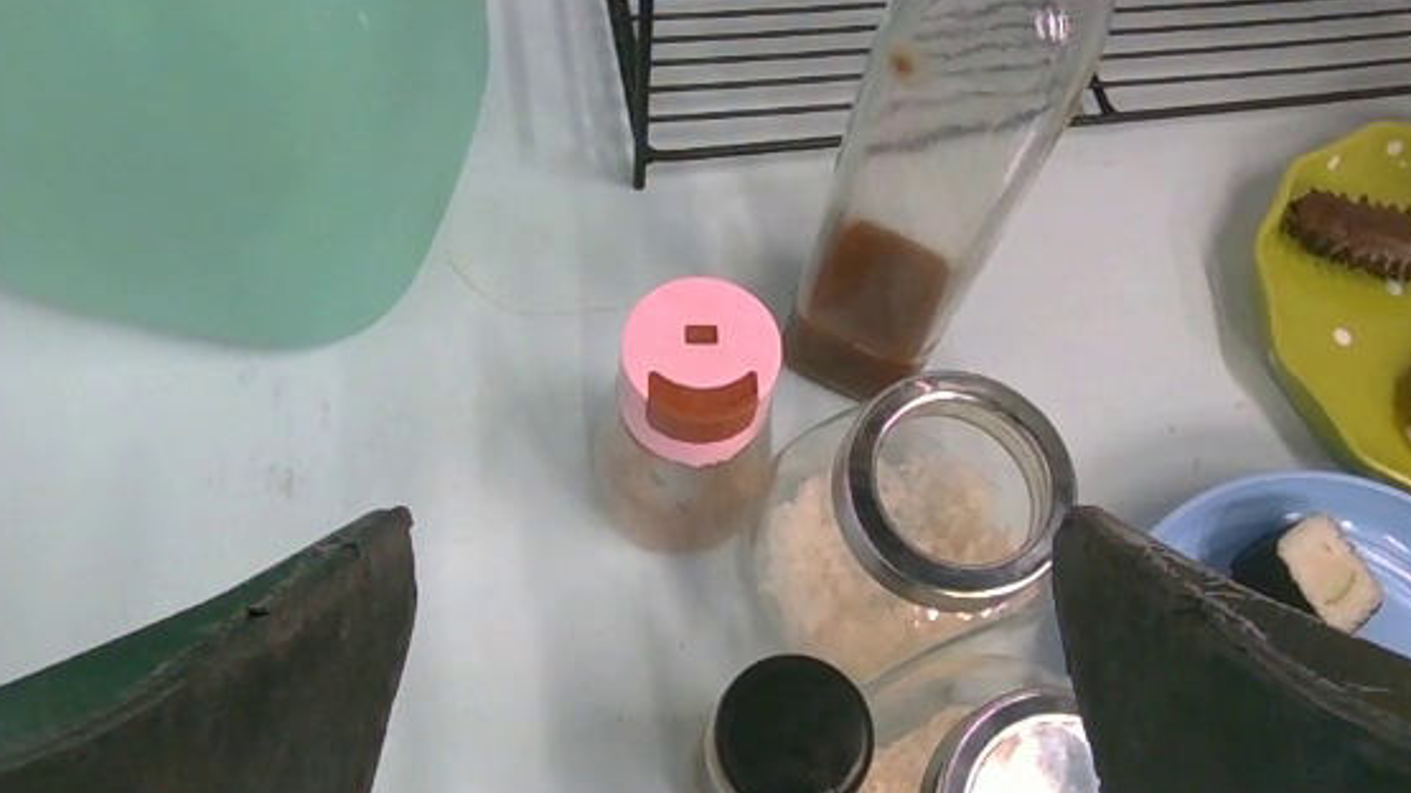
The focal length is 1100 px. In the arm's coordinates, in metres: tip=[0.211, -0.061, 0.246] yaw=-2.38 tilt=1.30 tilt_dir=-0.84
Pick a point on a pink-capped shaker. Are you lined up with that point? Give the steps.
Pink-capped shaker: at (680, 440)
Spot straight below the gripper: (671, 752)
Offset right in the picture ≈ -0.003 m
Offset up in the picture ≈ 0.077 m
Picture right, in the arm's axes = (cos(yaw), sin(yaw)) = (cos(-2.38), sin(-2.38)) = (-0.724, -0.690)
Picture up, in the arm's axes = (-sin(yaw), cos(yaw)) = (0.690, -0.724)
Move = offset right × picture right + offset up × picture up = -0.003 × (-0.724, -0.690) + 0.077 × (0.690, -0.724) = (0.055, -0.054) m
Target = tip + move = (0.211, -0.061) + (0.055, -0.054) = (0.266, -0.115) m
Length of the move = √(0.055² + (-0.054)²) = 0.077 m
Lined up (within 0.02 m)? 0.077 ≥ 0.02, so no
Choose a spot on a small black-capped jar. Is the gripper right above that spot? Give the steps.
Small black-capped jar: at (786, 751)
Spot straight below the gripper: (671, 752)
Offset right in the picture ≈ 0.026 m
Offset up in the picture ≈ -0.011 m
Picture right, in the arm's axes = (cos(yaw), sin(yaw)) = (cos(-2.38), sin(-2.38)) = (-0.724, -0.690)
Picture up, in the arm's axes = (-sin(yaw), cos(yaw)) = (0.690, -0.724)
Move = offset right × picture right + offset up × picture up = 0.026 × (-0.724, -0.690) + (-0.011) × (0.690, -0.724) = (-0.026, -0.010) m
Target = tip + move = (0.211, -0.061) + (-0.026, -0.010) = (0.185, -0.071) m
Length of the move = √((-0.026)² + (-0.010)²) = 0.028 m
Lined up (within 0.02 m)? 0.028 ≥ 0.02, so no
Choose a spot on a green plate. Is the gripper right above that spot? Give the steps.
Green plate: at (1361, 326)
Spot straight below the gripper: (671, 752)
Offset right in the picture ≈ 0.289 m
Offset up in the picture ≈ 0.174 m
Picture right, in the arm's axes = (cos(yaw), sin(yaw)) = (cos(-2.38), sin(-2.38)) = (-0.724, -0.690)
Picture up, in the arm's axes = (-sin(yaw), cos(yaw)) = (0.690, -0.724)
Move = offset right × picture right + offset up × picture up = 0.289 × (-0.724, -0.690) + 0.174 × (0.690, -0.724) = (-0.089, -0.325) m
Target = tip + move = (0.211, -0.061) + (-0.089, -0.325) = (0.122, -0.386) m
Length of the move = √((-0.089)² + (-0.325)²) = 0.337 m
Lined up (within 0.02 m)? 0.337 ≥ 0.02, so no
